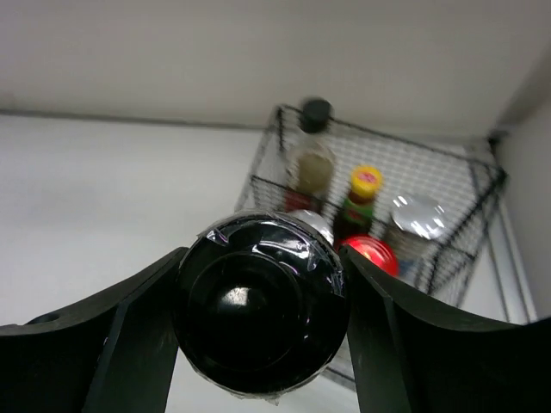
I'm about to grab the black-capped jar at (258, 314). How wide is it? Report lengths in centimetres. Probably around 5.7 centimetres.
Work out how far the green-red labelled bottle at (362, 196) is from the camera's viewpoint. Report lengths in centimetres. 35.3 centimetres, roughly.
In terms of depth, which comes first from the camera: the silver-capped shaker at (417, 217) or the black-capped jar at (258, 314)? That would be the black-capped jar.
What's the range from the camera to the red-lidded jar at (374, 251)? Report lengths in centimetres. Maybe 35.5 centimetres.
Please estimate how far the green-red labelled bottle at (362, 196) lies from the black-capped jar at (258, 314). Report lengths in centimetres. I'd say 26.9 centimetres.
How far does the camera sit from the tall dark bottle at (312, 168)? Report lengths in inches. It's 14.9 inches away.
